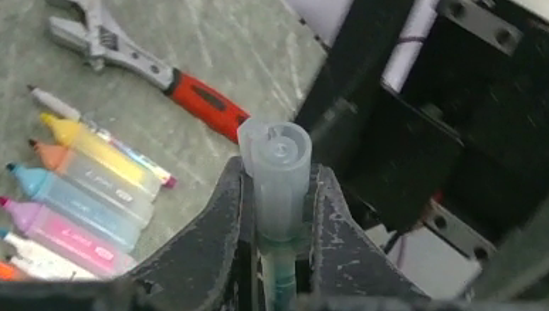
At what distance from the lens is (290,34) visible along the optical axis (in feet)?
2.420

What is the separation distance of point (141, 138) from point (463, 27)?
346mm

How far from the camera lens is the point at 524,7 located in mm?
207

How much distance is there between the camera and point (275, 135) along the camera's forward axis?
126mm

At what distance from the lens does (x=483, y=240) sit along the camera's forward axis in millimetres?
228

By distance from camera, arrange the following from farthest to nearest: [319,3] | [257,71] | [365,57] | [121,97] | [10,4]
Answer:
[319,3], [257,71], [121,97], [10,4], [365,57]

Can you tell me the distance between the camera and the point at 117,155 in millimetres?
474

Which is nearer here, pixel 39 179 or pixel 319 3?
pixel 39 179

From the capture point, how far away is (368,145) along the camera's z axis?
0.241 meters

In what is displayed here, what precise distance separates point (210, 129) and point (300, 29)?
0.246m

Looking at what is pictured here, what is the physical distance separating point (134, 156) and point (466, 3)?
1.091 ft

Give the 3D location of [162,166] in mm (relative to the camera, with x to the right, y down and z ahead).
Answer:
(-91, 8, 515)

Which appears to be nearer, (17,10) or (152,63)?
(17,10)

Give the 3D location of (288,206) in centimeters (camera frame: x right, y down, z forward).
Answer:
(0.3, 0.9, 11.7)

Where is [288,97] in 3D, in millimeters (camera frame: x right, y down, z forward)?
(17, -65, 681)

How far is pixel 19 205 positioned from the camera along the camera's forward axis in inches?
16.05

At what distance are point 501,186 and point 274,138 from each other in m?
0.128

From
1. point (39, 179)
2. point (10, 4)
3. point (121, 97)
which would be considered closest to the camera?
point (39, 179)

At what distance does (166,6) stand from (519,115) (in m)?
0.458

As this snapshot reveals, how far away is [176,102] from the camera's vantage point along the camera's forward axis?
1.818ft

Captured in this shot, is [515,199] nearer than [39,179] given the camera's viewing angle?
Yes

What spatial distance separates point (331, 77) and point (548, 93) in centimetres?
7.4

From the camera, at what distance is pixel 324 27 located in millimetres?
827
